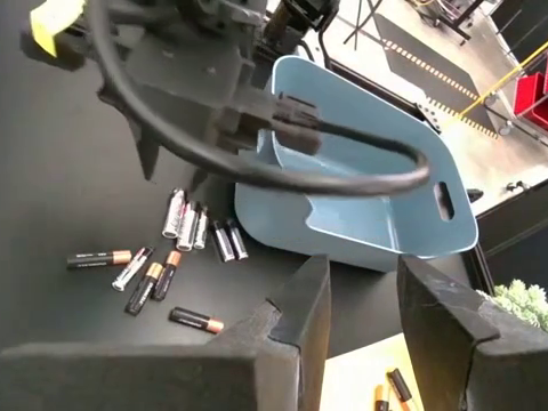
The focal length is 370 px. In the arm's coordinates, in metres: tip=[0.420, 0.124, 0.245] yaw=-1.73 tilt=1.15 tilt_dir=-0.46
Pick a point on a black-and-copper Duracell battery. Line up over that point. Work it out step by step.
Black-and-copper Duracell battery: at (134, 306)
Going straight down, the gripper lands: below the picture
Offset right in the picture ≈ -0.037 m
Offset up in the picture ≈ 0.069 m
Picture right, in the arm's axes = (cos(yaw), sin(yaw)) = (cos(-1.73), sin(-1.73)) = (-0.159, -0.987)
Picture up, in the arm's axes = (-sin(yaw), cos(yaw)) = (0.987, -0.159)
Move = offset right × picture right + offset up × picture up = -0.037 × (-0.159, -0.987) + 0.069 × (0.987, -0.159) = (0.074, 0.026) m
New position = tip + move = (0.420, 0.124) + (0.074, 0.026) = (0.494, 0.150) m
Distance to move = √(0.074² + 0.026²) = 0.078 m
Lined up before the move (within 0.02 m)? 0.078 ≥ 0.02, so no
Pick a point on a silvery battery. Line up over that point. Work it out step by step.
Silvery battery: at (172, 224)
Going straight down, the gripper lands: below the picture
Offset right in the picture ≈ -0.029 m
Offset up in the picture ≈ 0.150 m
Picture right, in the arm's axes = (cos(yaw), sin(yaw)) = (cos(-1.73), sin(-1.73)) = (-0.159, -0.987)
Picture up, in the arm's axes = (-sin(yaw), cos(yaw)) = (0.987, -0.159)
Move = offset right × picture right + offset up × picture up = -0.029 × (-0.159, -0.987) + 0.150 × (0.987, -0.159) = (0.153, 0.005) m
New position = tip + move = (0.420, 0.124) + (0.153, 0.005) = (0.573, 0.129) m
Distance to move = √(0.153² + 0.005²) = 0.153 m
Lined up before the move (within 0.02 m)? 0.153 ≥ 0.02, so no
